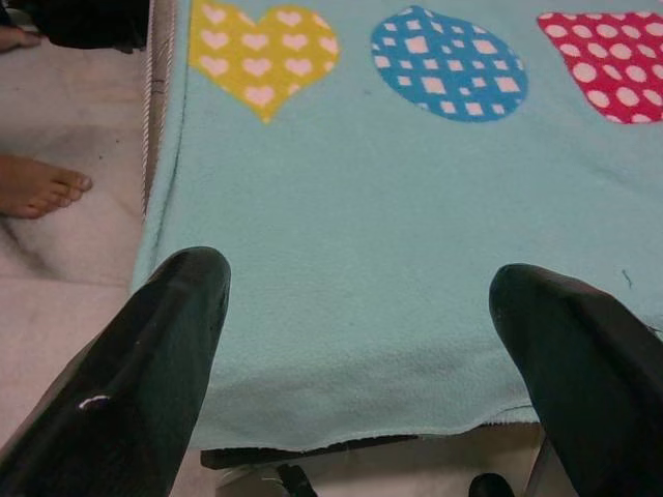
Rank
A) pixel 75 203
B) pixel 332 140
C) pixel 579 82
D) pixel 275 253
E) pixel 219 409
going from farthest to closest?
1. pixel 75 203
2. pixel 579 82
3. pixel 332 140
4. pixel 275 253
5. pixel 219 409

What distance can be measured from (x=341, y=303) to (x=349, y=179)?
0.085 metres

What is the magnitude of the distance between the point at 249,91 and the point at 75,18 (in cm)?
76.9

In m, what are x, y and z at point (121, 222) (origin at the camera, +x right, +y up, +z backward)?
(-0.364, 0.043, -0.710)

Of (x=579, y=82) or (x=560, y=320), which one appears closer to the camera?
(x=560, y=320)

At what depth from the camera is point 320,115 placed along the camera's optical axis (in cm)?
29.3

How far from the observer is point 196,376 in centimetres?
8.1

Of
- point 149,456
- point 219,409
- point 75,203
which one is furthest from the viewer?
point 75,203

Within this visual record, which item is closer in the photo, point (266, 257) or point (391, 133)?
point (266, 257)

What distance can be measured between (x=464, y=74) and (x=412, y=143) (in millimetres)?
97

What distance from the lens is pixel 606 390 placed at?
6.4 cm

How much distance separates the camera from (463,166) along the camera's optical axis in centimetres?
29.0

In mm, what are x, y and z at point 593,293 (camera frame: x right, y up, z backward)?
(47, -8, -77)

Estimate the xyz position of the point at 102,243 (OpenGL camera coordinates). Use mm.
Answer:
(-382, 6, -682)

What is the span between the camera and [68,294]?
63.3 centimetres

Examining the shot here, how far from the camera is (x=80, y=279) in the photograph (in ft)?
2.120

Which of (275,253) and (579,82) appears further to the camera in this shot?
(579,82)

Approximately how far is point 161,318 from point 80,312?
664 millimetres

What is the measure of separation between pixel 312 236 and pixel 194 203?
0.232ft

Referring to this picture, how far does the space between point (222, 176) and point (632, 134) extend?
318mm

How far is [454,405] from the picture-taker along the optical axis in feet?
0.794

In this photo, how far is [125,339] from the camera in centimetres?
6.3

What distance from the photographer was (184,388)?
7.5 cm
